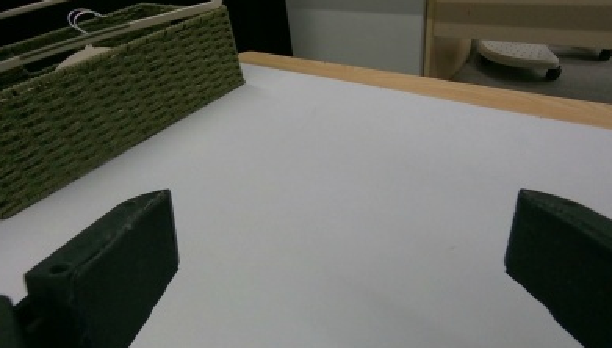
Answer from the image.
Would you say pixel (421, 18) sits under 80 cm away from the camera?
Nope.
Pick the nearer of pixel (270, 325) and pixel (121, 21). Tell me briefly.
Should be pixel (270, 325).
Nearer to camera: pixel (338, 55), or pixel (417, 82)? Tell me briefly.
Should be pixel (417, 82).
